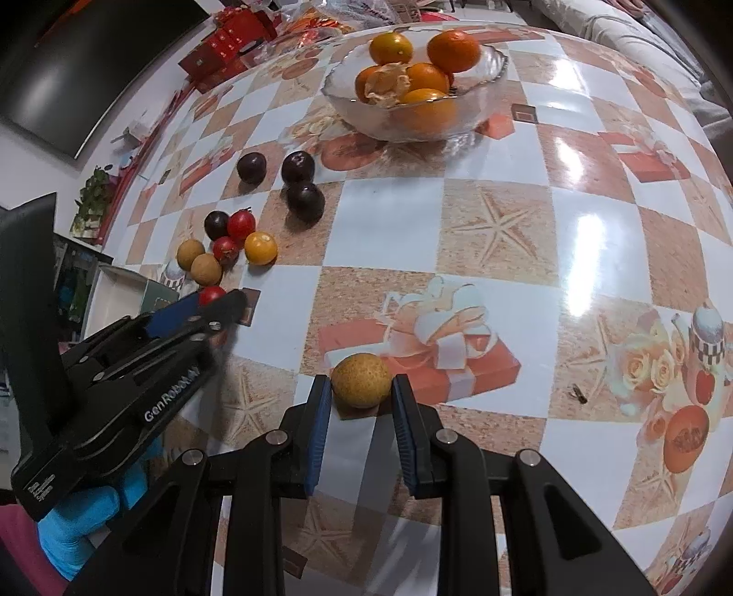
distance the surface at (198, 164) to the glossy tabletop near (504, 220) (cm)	33
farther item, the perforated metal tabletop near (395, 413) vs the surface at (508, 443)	not visible
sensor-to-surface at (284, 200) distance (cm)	19
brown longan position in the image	(361, 379)
